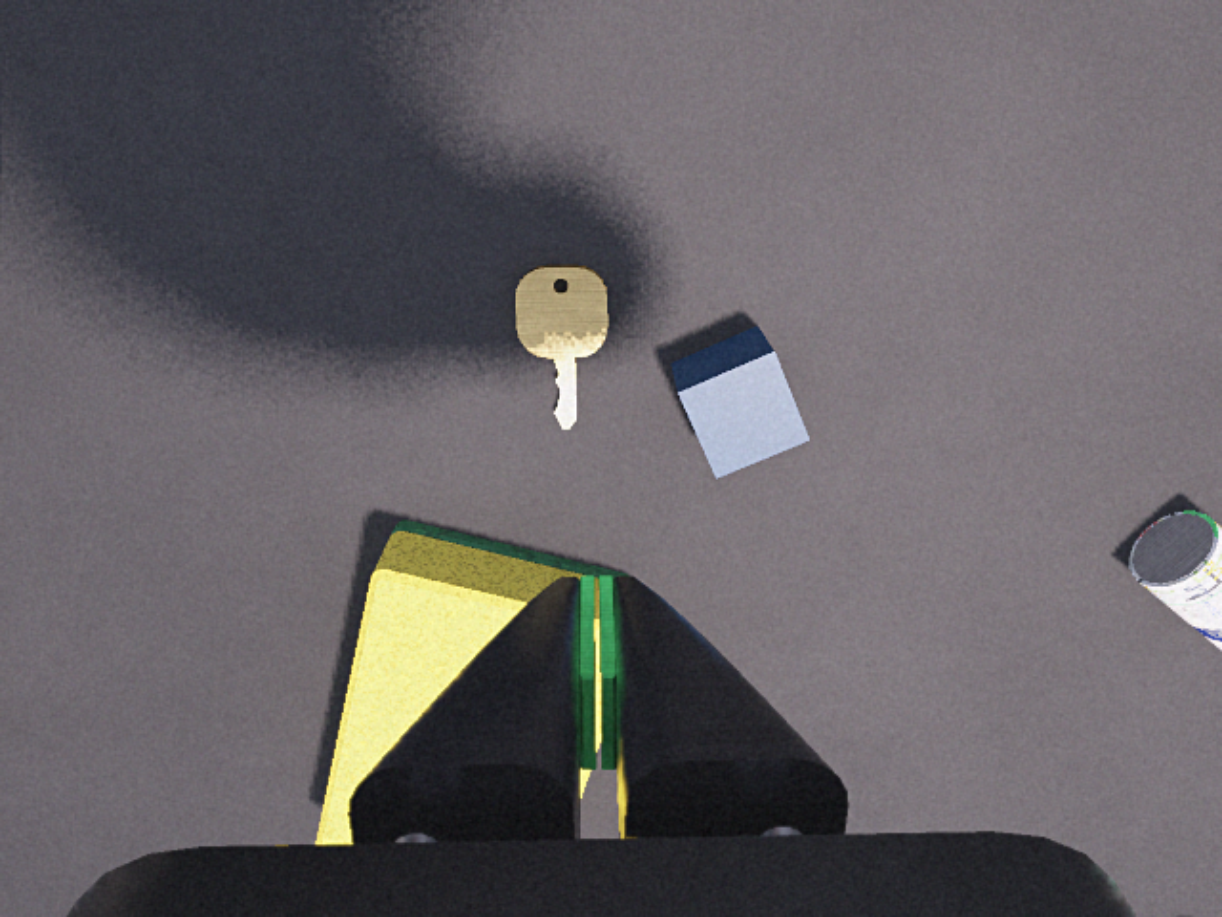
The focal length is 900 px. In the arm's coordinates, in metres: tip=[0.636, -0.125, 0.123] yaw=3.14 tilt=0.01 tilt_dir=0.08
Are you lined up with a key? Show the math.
Key: pixel (562, 323)
Spot straight below the gripper: (599, 391)
Gap right in the picture ≈ -0.009 m
Gap up in the picture ≈ 0.021 m
Picture right, in the arm's axes = (cos(yaw), sin(yaw)) = (cos(3.14), sin(3.14)) = (-1.000, 0.002)
Picture up, in the arm's axes = (-sin(yaw), cos(yaw)) = (-0.002, -1.000)
Move = gap right * picture right + gap up * picture up = -0.009 * (-1.000, 0.002) + 0.021 * (-0.002, -1.000) = (0.009, -0.021) m
New position = tip + move = (0.636, -0.125) + (0.009, -0.021) = (0.645, -0.146) m
Length of the move = sqrt(0.009^2 + (-0.021)^2) = 0.023 m
Lined up (within 0.02 m)? 0.023 >= 0.02, so no
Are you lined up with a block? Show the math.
Block: pixel (739, 402)
Spot straight below the gripper: (599, 391)
Gap right in the picture ≈ 0.036 m
Gap up in the picture ≈ 0.006 m
Picture right, in the arm's axes = (cos(yaw), sin(yaw)) = (cos(3.14), sin(3.14)) = (-1.000, 0.002)
Picture up, in the arm's axes = (-sin(yaw), cos(yaw)) = (-0.002, -1.000)
Move = gap right * picture right + gap up * picture up = 0.036 * (-1.000, 0.002) + 0.006 * (-0.002, -1.000) = (-0.036, -0.006) m
New position = tip + move = (0.636, -0.125) + (-0.036, -0.006) = (0.600, -0.131) m
Length of the move = sqrt((-0.036)^2 + (-0.006)^2) = 0.036 m
Lined up (within 0.02 m)? 0.036 >= 0.02, so no
